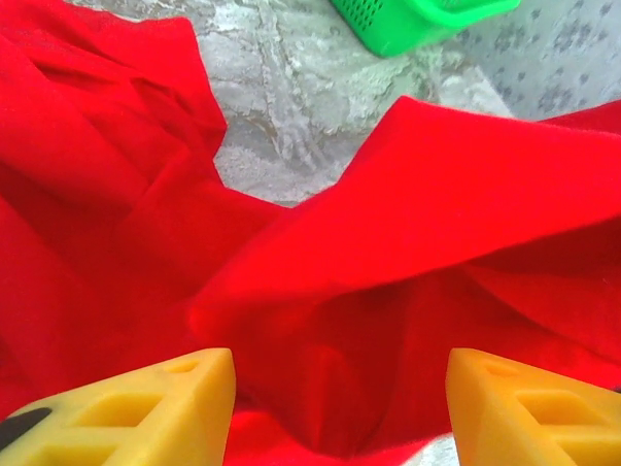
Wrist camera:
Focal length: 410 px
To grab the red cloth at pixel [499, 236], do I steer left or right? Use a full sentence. To reach the red cloth at pixel [499, 236], the hand has to go right.
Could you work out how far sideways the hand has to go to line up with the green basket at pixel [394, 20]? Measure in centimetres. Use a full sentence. With respect to the gripper tips, the lateral displacement of the green basket at pixel [394, 20] is 5.6 centimetres right.
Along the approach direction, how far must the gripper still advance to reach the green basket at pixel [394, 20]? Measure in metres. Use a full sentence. Looking down the gripper's axis, the fingertips are behind the green basket at pixel [394, 20] by 0.394 metres.
